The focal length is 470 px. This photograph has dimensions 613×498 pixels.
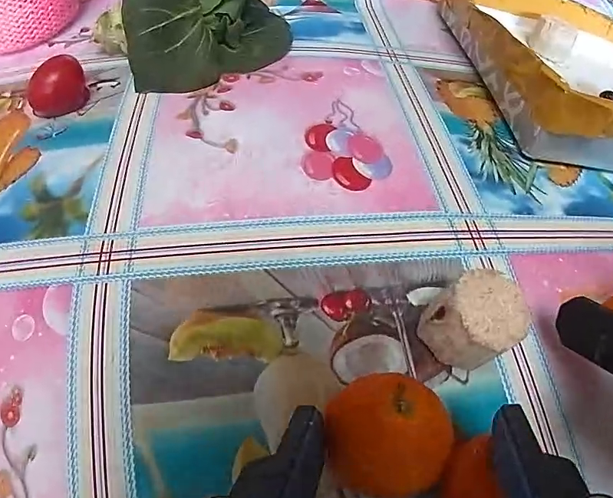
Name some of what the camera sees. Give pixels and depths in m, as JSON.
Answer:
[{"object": "red tomato", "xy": [57, 84], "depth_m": 0.202}, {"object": "orange", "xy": [388, 433], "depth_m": 0.110}]

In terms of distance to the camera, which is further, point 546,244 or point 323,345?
point 546,244

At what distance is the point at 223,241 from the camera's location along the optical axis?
0.571 ft

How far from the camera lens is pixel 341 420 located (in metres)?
0.119

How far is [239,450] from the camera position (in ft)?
0.422

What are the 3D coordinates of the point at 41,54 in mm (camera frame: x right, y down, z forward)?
(-178, -126, 254)

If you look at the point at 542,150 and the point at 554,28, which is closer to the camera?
the point at 542,150

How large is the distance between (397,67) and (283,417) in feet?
0.708

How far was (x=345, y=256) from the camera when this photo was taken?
6.87 inches

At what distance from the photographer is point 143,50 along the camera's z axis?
0.714 ft

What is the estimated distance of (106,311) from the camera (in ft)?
0.499

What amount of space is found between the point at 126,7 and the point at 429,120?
0.564 ft

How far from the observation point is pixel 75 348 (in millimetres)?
143

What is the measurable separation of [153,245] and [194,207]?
0.076 ft

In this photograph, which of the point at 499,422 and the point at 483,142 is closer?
the point at 499,422

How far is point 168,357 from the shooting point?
5.69 inches

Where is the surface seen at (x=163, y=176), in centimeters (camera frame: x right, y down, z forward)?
(-6.1, -3.1, 19.3)

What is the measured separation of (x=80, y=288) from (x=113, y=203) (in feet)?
0.133
